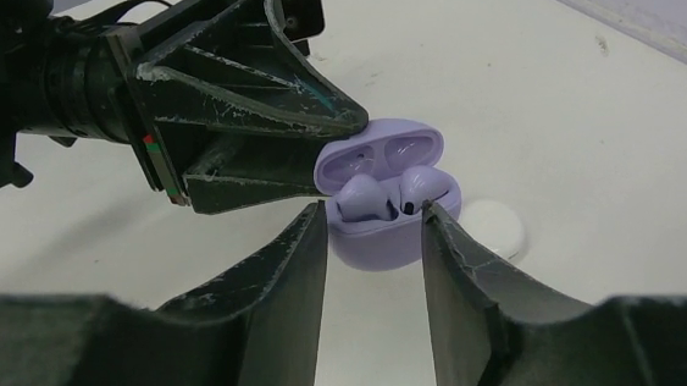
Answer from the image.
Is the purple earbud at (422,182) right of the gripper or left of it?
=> It's right for the purple earbud at (422,182).
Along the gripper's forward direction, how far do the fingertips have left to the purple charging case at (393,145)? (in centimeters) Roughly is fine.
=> I'd say 3 cm.
